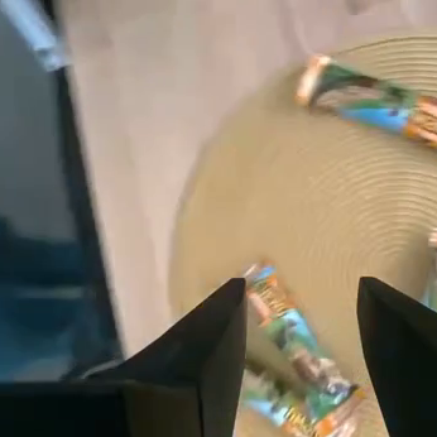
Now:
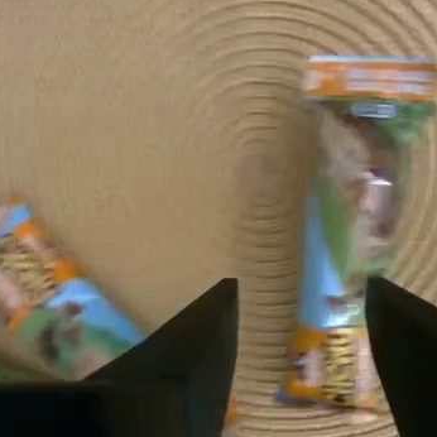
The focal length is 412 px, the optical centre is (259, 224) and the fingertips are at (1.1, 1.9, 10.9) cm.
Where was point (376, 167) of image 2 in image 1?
out of view
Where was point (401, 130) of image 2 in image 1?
out of view
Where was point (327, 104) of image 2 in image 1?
out of view
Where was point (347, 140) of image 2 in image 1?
out of view
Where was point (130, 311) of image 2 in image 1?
[314, 331]
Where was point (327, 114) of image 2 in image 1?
out of view
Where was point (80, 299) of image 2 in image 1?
[294, 319]
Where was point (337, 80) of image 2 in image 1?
out of view
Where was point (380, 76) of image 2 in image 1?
out of view
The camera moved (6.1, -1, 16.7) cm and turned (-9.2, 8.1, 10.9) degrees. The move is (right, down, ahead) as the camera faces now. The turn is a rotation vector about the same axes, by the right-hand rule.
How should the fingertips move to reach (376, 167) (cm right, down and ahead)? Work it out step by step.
Match in image 1: out of view, so can't triangulate
Depth ≈ 12.7 cm
Right of the camera = (x - centre x) * depth / focal length = (376 - 259) * 12.7 / 412 = 3.6 cm
Down from the camera = (y - centre y) * depth / focal length = (167 - 224) * 12.7 / 412 = -1.8 cm
Offset = (right, down, depth) - fingertips = (3.6, -1.8, 12.7) - (1.1, 1.9, 10.9) = (2.5, -3.7, 1.8) cm
Is that point where the fingertips would close? no
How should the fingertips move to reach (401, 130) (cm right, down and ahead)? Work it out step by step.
Match in image 1: out of view, so can't triangulate
Depth ≈ 12.8 cm
Right of the camera = (x - centre x) * depth / focal length = (401 - 259) * 12.8 / 412 = 4.4 cm
Down from the camera = (y - centre y) * depth / focal length = (130 - 224) * 12.8 / 412 = -2.9 cm
Offset = (right, down, depth) - fingertips = (4.4, -2.9, 12.8) - (1.1, 1.9, 10.9) = (3.3, -4.8, 1.9) cm
Is that point where the fingertips would close? no
